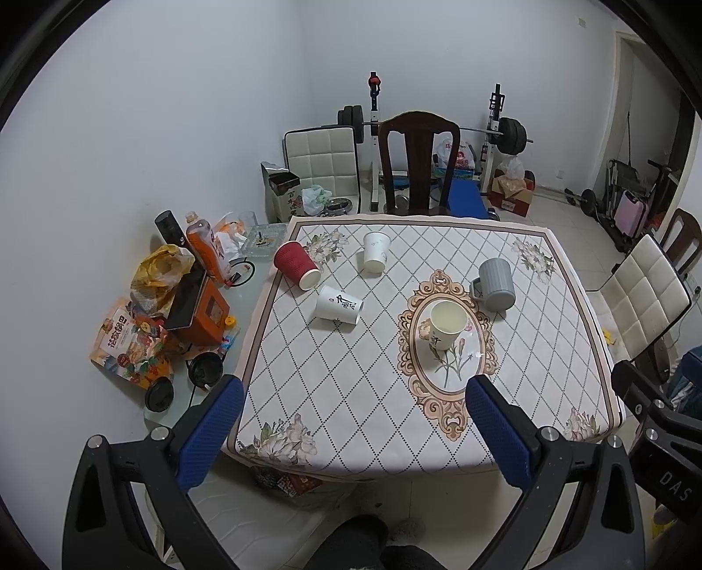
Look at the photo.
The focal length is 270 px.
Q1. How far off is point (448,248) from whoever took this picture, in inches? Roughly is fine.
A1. 28 inches

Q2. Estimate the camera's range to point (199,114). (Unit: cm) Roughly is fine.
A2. 61 centimetres

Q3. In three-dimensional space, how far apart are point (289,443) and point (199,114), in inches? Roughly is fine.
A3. 37 inches

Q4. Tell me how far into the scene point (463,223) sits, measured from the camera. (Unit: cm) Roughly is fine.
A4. 78 centimetres

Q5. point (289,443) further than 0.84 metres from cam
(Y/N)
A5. N

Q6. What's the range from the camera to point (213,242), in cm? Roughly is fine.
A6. 62 centimetres

